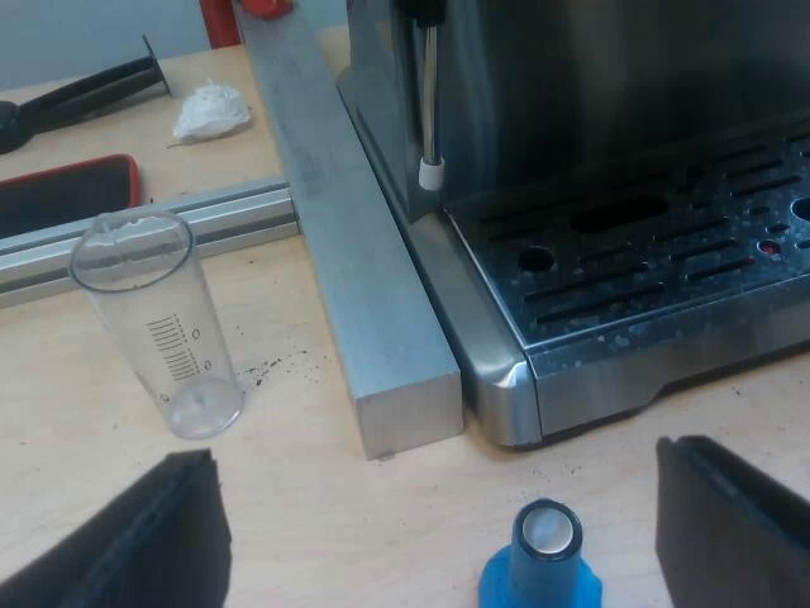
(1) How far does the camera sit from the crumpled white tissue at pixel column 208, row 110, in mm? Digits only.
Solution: 568
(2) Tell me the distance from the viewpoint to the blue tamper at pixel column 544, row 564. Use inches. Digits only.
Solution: 10.7
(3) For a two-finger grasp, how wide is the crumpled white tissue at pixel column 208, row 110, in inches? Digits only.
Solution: 2.1
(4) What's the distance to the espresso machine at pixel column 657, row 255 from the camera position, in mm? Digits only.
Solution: 386
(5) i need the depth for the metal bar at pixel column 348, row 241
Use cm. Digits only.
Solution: 41.8
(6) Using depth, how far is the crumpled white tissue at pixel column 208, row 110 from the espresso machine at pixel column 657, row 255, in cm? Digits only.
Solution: 35.1
